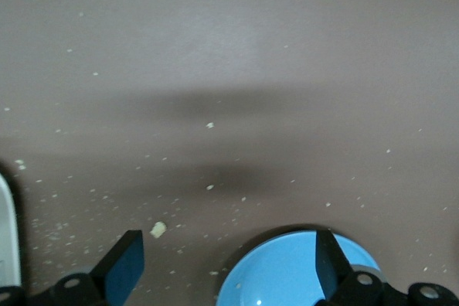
1. What tool-frame translation puts the tip on the blue plate seen at x=276, y=274? [cm]
right 4.2 centimetres, down 13.3 centimetres, forward 17.8 centimetres
